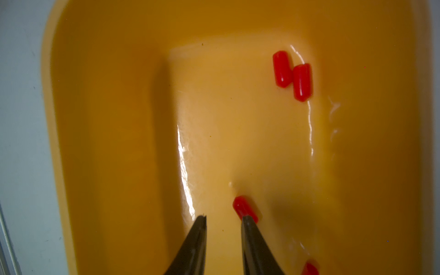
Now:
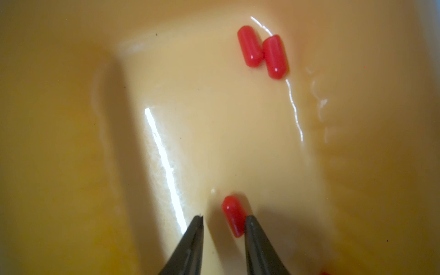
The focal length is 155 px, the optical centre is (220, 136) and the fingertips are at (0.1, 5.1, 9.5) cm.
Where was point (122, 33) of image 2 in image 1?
[175, 41]
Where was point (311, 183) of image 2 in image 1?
[312, 192]
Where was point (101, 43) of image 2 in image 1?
[158, 48]
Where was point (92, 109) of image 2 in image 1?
[143, 101]
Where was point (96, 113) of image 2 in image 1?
[145, 105]
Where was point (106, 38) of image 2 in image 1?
[162, 45]
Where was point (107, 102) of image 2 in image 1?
[154, 97]
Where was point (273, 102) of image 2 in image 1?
[294, 119]
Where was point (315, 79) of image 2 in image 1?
[333, 108]
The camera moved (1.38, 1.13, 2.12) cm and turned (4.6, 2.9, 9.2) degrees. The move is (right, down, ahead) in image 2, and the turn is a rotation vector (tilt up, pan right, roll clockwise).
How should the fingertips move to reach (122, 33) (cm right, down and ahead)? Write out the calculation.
In image 1: (175, 41)
Lens distortion: small
With the camera's turn undone = (175, 41) rotated by (-4.6, -2.9, -9.2) degrees = (155, 64)
Parallax in x = 155 − 122 = 33 px
Pixels from centre = 155 − 220 = -65 px
Depth = (focal length × move right − pixels from centre × move ahead) / parallax = (155 × 1.38 − (-65) × 2.12) / 33 = (213.9 − (-137.8)) / 33 = 351.7 / 33 = 10.7 cm
Right of the camera ≈ -6.8 cm
Down from the camera ≈ -6.7 cm
From the fingertips = (right, down, depth) − fingertips = (-6.8, -6.7, 10.7) − (0.1, 5.1, 9.5) = (-6.9, -11.8, 1.2) cm
Between the fingers? no
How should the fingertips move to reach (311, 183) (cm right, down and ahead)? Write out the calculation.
In image 1: (312, 192)
Lens distortion: small
With the camera's turn undone = (312, 192) rotated by (-4.6, -2.9, -9.2) degrees = (313, 190)
Parallax in y = 190 − 183 = 7 px, too small to triangulate
Depth by eye ≈ 10.7 cm
Right of the camera = (x − centre x) × depth / focal length = (311 − 220) × 10.7 / 155 = 6.3 cm
Down from the camera = (y − centre y) × depth / focal length = (183 − 136) × 10.7 / 155 = 3.2 cm
From the fingertips = (right, down, depth) − fingertips = (6.3, 3.2, 10.7) − (0.1, 5.1, 9.5) = (6.2, -1.9, 1.2) cm
Between the fingers? no
